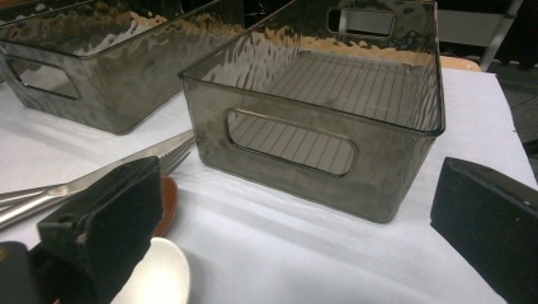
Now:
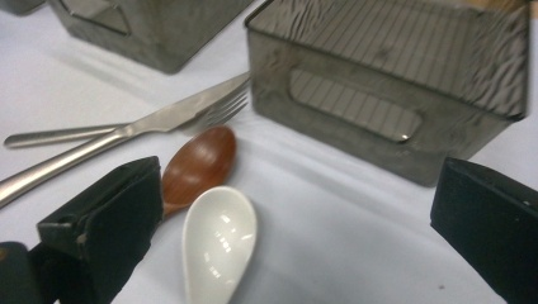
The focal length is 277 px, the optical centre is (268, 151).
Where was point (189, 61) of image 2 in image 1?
[142, 122]
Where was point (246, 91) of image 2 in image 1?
[193, 143]
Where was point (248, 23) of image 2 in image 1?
[183, 73]
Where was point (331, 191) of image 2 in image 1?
[282, 237]
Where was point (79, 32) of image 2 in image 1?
[33, 102]
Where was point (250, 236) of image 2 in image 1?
[183, 293]
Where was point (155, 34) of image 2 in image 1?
[103, 96]
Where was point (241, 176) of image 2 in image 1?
[184, 229]
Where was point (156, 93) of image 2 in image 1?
[104, 153]
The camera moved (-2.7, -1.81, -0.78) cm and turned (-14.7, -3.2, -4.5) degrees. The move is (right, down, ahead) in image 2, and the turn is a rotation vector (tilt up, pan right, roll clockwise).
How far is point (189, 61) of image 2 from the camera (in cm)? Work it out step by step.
Match in image 1: (142, 122)
Lens distortion: small
Corrected for the turn = (142, 122) rotated by (14.7, 3.2, 4.5) degrees = (158, 38)
Disparity in x = 158 − 189 = -31 px
Pixels from centre = 158 − 268 = -110 px
Depth = (focal length × move right − pixels from centre × move ahead) / disparity = (277 × (-2.7) − (-110) × (-0.78)) / (-31) = (-747.9 − 85.8) / (-31) = -833.7 / (-31) = 26.9 cm
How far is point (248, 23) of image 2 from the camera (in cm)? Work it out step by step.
Match in image 1: (183, 73)
Lens distortion: small
Corrected for the turn = (183, 73) rotated by (14.7, 3.2, 4.5) degrees = (201, -16)
Disparity in x = 201 − 248 = -47 px
Pixels from centre = 201 − 268 = -67 px
Depth = (focal length × move right − pixels from centre × move ahead) / disparity = (277 × (-2.7) − (-67) × (-0.78)) / (-47) = (-747.9 − 52.26) / (-47) = -800.16 / (-47) = 17.0 cm
